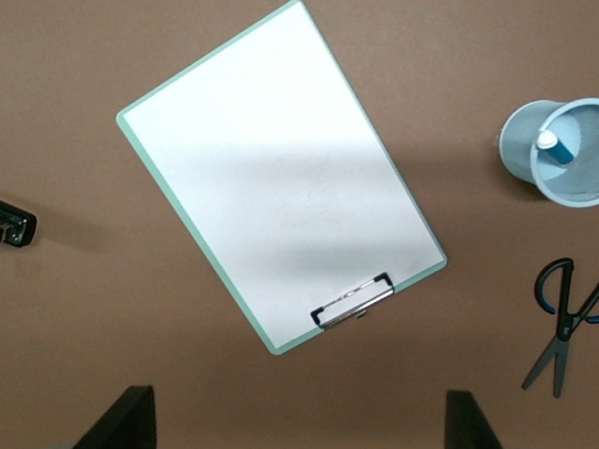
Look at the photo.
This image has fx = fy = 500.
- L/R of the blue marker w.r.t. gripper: Right.
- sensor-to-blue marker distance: 385 millimetres.
